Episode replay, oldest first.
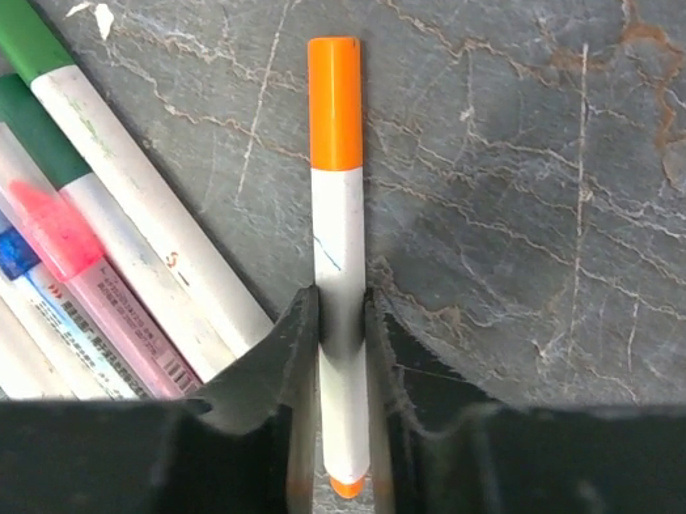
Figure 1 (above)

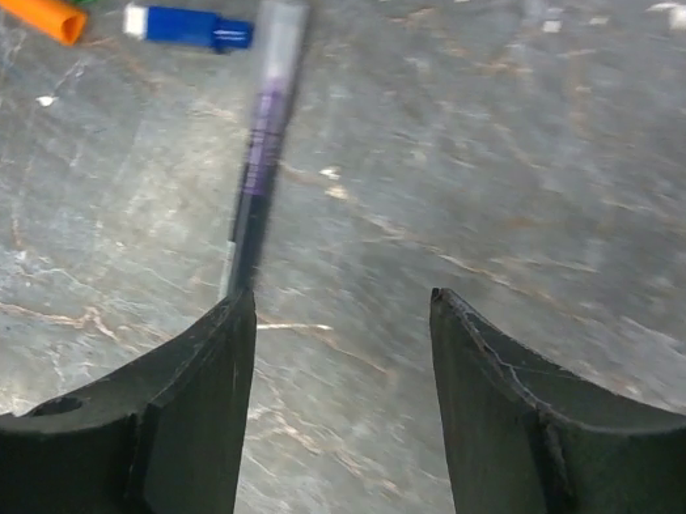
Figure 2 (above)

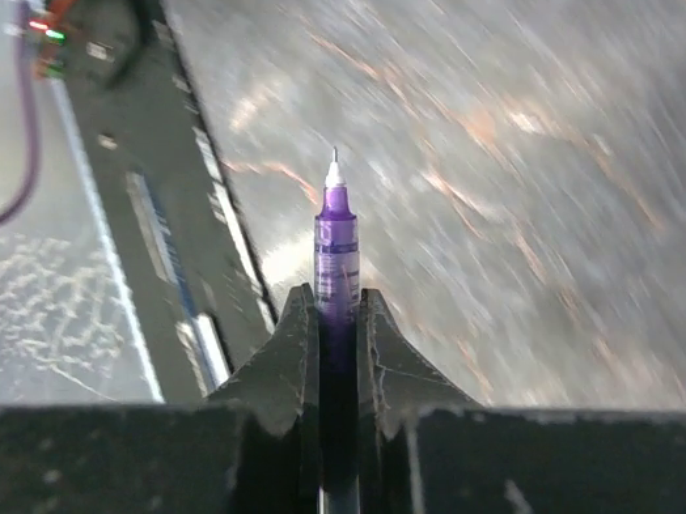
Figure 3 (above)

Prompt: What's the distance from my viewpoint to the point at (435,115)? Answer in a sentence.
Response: The depth of the point at (435,115) is 21.4 cm.

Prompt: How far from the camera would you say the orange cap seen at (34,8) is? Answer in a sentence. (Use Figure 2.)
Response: The scene depth at the orange cap seen at (34,8) is 18.9 cm.

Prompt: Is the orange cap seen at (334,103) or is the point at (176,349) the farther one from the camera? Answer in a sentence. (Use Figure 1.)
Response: Out of the orange cap seen at (334,103) and the point at (176,349), the one further from the camera is the point at (176,349).

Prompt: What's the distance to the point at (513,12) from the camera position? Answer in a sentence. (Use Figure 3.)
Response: The estimated depth of the point at (513,12) from the camera is 18.9 cm.

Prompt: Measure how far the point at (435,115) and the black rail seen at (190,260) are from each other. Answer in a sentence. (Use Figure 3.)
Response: The point at (435,115) and the black rail seen at (190,260) sit about 17.3 cm from each other.

